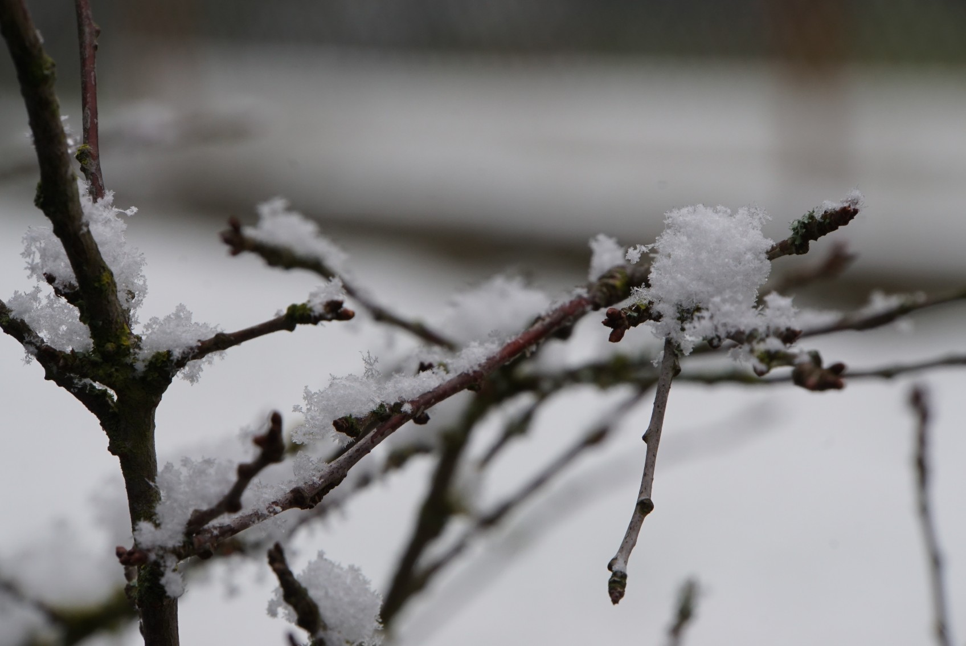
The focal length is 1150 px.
### What's the grasp width for the fresh snow on twig at pixel (712, 276), in inches? Answer in a sentence.
Side to side, the width of the fresh snow on twig at pixel (712, 276) is about 1.4in.

### What's the overall length of the vertical branch at pixel (648, 476), in inches? Answer in a sentence.
The estimated length of the vertical branch at pixel (648, 476) is 2.6in.

### How far from the vertical branch at pixel (648, 476) is the fresh snow on twig at pixel (712, 276), in inches? Answer in a sentence.
Measured point to point, the fresh snow on twig at pixel (712, 276) and the vertical branch at pixel (648, 476) are 2.7in apart.

